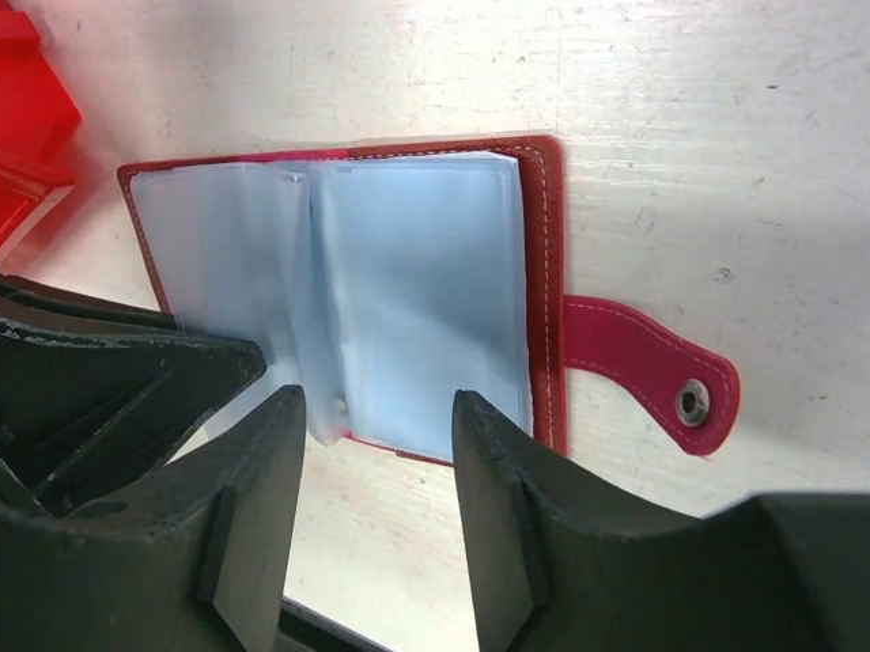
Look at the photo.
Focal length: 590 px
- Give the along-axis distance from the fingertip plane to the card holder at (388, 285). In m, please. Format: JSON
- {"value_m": 0.040}
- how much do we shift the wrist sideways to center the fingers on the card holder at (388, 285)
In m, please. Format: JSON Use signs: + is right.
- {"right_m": 0.003}
